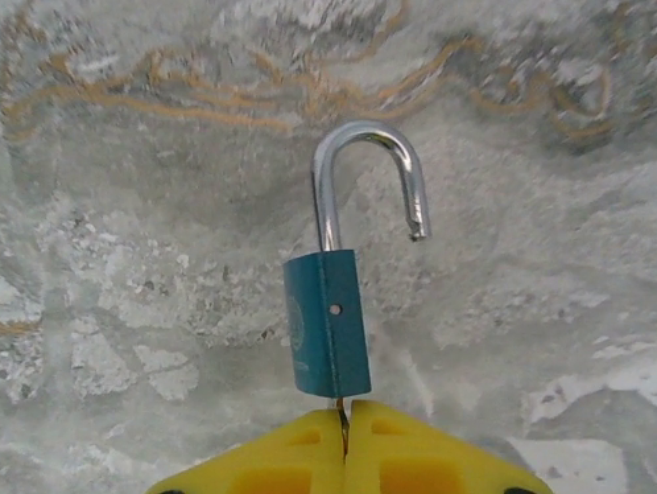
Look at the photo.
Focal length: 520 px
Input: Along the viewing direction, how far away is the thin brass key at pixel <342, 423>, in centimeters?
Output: That's 8.4 cm.
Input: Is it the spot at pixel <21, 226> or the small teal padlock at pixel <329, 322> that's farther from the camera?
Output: The spot at pixel <21, 226>, by depth.
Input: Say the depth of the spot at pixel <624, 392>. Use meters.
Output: 0.136 m.
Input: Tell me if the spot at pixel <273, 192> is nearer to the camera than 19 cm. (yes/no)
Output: Yes
